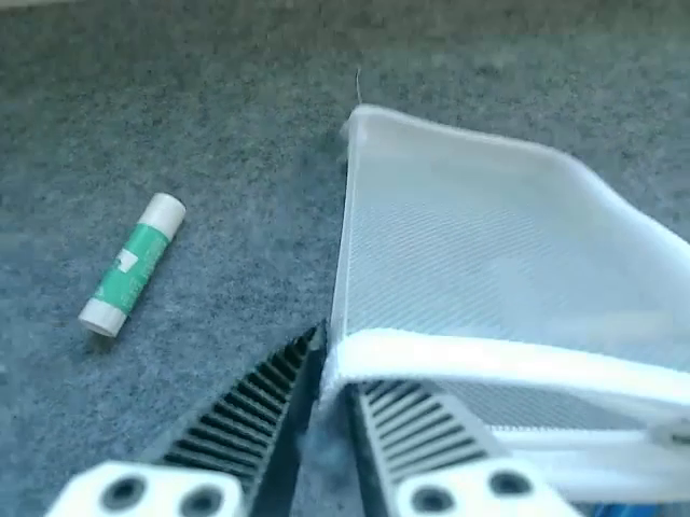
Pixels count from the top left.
> At what distance from the camera does the point at (133, 501) appear? Answer in a sentence.
I'd estimate 72 mm.
> Find the real distance, not the image one, between the point at (352, 84) and the point at (26, 289). Tell me briefly.
About 237 mm.
> Let me check the distance from the point at (277, 227) to the point at (668, 171). Answer in a sentence.
It's about 230 mm.
> what is distance of the point at (352, 84) to the camera
Tell me briefly.
Somewhere near 339 mm.
